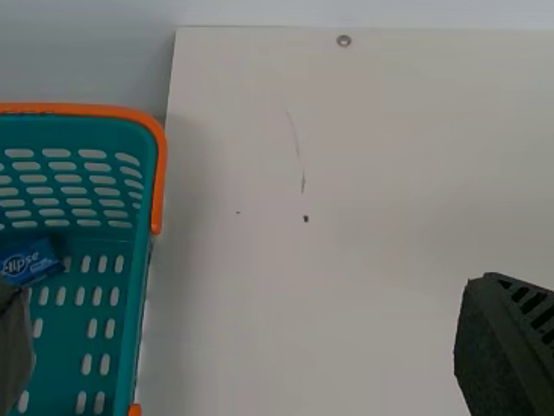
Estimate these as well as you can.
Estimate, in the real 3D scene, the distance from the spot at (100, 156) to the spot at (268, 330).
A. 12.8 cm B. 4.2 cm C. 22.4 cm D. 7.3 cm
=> C
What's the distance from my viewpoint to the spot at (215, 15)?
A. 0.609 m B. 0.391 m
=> A
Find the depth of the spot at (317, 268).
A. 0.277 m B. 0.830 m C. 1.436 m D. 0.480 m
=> D
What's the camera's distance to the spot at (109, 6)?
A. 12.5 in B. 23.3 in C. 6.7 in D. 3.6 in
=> B
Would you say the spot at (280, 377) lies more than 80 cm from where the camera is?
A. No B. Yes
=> A
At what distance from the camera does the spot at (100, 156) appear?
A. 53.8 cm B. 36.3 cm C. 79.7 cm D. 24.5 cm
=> A
